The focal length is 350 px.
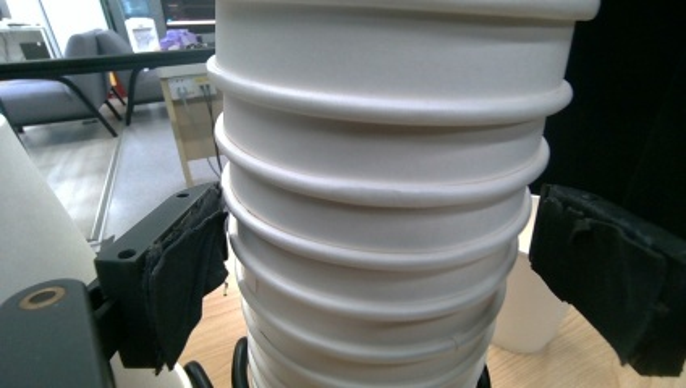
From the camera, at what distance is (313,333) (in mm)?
73

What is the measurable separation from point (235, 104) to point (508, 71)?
1.75 inches

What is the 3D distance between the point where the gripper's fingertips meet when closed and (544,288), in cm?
19.7

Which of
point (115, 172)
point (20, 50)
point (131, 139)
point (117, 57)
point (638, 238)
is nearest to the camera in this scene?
point (638, 238)

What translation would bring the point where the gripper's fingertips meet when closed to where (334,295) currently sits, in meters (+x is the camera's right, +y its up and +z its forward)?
(-0.011, -0.012, -0.047)

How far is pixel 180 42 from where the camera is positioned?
1.57 meters

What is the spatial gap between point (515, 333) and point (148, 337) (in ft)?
0.95

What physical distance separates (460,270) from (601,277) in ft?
0.12

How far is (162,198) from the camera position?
1.92m

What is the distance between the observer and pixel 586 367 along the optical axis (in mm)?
275

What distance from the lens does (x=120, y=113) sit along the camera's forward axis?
10.889 ft

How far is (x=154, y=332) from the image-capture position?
2.62 inches

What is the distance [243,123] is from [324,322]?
4.2 cm

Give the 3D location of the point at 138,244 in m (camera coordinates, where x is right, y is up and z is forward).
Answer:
(-0.039, -0.010, 0.067)

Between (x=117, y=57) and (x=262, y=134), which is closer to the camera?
(x=262, y=134)

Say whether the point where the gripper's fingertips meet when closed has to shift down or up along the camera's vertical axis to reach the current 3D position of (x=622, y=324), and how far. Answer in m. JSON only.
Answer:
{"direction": "down", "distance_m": 0.020}

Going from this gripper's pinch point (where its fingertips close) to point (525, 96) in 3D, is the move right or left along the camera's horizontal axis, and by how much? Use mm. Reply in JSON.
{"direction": "right", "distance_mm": 18}

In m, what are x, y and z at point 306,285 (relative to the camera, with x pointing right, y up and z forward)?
(-0.007, -0.018, 0.068)

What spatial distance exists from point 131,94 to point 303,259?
11.219 ft

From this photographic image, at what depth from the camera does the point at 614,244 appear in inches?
2.92

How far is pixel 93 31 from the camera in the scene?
2845 millimetres

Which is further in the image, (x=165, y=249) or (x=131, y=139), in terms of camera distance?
(x=131, y=139)

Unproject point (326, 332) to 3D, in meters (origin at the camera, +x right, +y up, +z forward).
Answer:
(-0.003, -0.028, 0.072)

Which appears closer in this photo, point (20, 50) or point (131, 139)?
point (131, 139)

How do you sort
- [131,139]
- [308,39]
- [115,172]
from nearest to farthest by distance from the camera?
[308,39], [115,172], [131,139]

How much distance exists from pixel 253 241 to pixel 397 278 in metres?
0.03

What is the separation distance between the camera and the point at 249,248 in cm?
7.4
